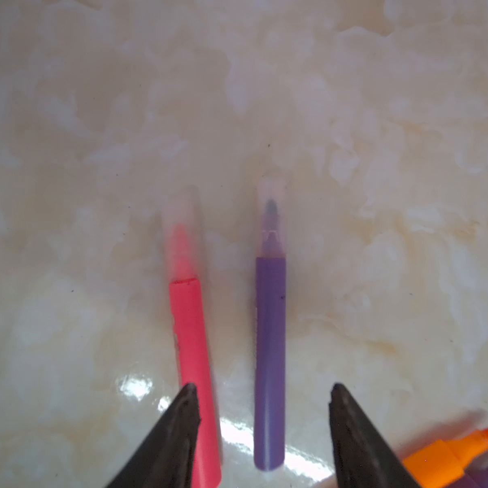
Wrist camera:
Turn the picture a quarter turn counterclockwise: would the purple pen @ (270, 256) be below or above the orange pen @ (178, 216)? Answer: Above.
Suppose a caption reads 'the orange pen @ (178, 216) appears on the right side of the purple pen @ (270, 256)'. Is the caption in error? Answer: Yes.
